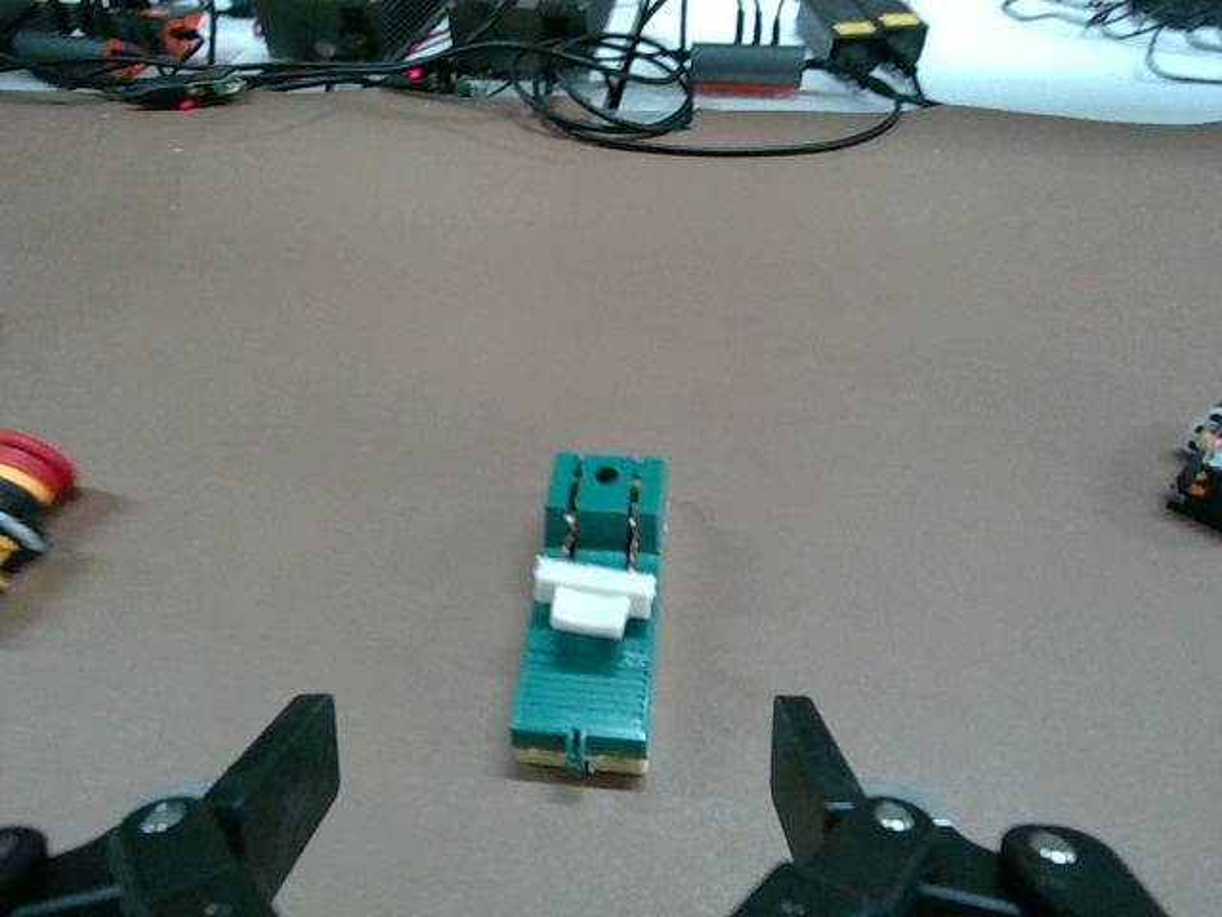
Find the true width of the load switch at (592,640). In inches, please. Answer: Approximately 1.7 in.
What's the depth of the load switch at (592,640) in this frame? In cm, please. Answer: About 24.6 cm.
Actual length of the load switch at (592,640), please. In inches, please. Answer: close to 4.3 in
